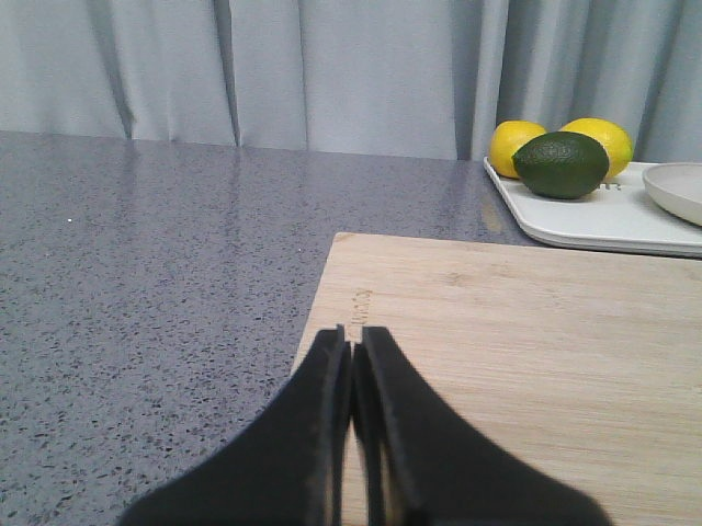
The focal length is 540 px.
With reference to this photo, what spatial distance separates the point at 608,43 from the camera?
64.9cm

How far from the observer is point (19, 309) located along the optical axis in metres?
0.30

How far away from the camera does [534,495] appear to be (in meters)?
0.06

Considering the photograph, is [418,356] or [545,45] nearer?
[418,356]

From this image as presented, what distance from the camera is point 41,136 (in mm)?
692

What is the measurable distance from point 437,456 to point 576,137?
0.50m

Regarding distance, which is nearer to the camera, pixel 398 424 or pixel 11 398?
pixel 398 424

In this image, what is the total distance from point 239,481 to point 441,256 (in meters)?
0.30

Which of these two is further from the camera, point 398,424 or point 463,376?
point 463,376

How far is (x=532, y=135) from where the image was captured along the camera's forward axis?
563 millimetres

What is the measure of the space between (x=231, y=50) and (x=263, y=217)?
0.928 feet

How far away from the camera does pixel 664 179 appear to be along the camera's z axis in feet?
1.88

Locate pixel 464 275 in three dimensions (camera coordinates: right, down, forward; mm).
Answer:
(70, 23, 332)

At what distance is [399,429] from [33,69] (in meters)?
0.74

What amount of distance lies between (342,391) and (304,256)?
0.944ft

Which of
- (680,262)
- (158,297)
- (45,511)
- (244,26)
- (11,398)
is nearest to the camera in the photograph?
(45,511)

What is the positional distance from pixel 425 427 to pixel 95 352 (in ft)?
0.78

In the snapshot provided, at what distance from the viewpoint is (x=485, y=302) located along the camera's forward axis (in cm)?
30.1

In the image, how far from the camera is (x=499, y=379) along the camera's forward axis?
0.774 ft

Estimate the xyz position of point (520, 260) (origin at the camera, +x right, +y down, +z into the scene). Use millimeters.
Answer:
(112, 14, 358)

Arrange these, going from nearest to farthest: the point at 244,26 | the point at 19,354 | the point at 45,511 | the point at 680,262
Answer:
1. the point at 45,511
2. the point at 19,354
3. the point at 680,262
4. the point at 244,26

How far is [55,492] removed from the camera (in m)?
0.19

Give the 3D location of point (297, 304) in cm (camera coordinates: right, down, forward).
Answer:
(-3.2, 3.9, 32.0)
